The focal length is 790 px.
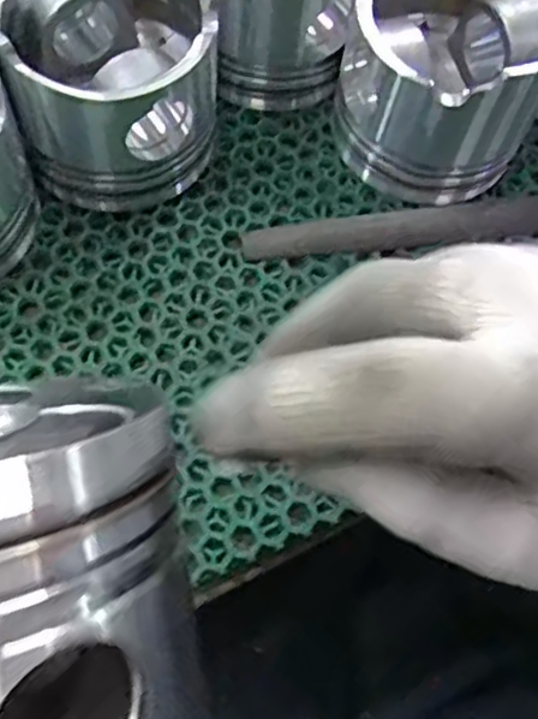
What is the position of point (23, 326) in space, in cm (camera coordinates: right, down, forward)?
(-10.5, -1.4, 33.8)

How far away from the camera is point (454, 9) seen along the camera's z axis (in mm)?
363

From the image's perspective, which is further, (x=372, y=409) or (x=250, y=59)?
(x=250, y=59)

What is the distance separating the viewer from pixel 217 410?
161mm

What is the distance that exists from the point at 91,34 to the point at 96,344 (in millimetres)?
139

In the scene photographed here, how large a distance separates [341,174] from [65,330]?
0.486 ft

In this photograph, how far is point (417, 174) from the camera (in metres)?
0.36

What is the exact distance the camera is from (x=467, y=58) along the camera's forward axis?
0.36 metres

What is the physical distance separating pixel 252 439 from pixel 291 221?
224mm

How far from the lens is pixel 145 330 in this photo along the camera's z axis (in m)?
0.34

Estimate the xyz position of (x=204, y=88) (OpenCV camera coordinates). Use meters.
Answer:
(-0.028, -0.117, 0.335)

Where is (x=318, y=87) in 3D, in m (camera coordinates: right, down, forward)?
(0.025, -0.136, 0.387)

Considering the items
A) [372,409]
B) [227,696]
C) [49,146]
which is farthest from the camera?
[227,696]

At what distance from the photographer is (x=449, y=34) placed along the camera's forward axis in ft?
1.20

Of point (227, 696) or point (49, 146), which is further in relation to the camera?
point (227, 696)

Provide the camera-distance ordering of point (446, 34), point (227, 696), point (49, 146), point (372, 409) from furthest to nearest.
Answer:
point (227, 696)
point (446, 34)
point (49, 146)
point (372, 409)

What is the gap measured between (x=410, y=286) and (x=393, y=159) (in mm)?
210

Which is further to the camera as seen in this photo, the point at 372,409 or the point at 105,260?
the point at 105,260

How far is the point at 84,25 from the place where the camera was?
1.142ft

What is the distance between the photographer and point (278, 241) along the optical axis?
0.36m

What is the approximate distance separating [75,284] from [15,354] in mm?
40

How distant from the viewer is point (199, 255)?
35.6cm
